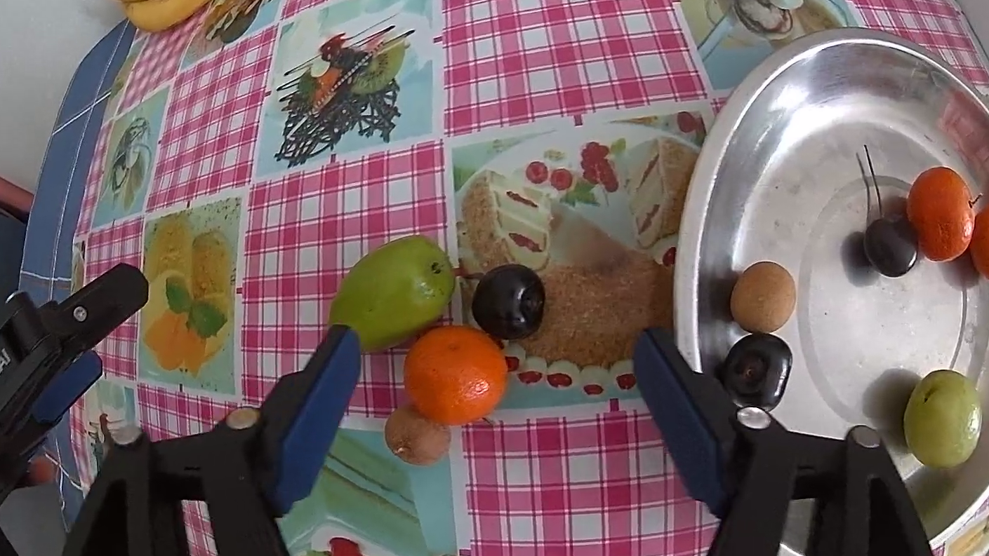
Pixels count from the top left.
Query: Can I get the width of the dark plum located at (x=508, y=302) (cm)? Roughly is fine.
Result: ~3 centimetres
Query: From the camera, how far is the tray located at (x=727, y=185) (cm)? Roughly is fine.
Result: ~14 centimetres
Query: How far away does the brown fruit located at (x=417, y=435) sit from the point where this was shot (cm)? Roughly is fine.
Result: ~14 centimetres
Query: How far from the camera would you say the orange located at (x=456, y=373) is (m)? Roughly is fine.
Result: ~0.14 metres
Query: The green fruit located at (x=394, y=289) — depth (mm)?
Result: ~152 millimetres
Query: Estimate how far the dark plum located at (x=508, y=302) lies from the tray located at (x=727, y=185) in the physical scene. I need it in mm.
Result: ~91 millimetres
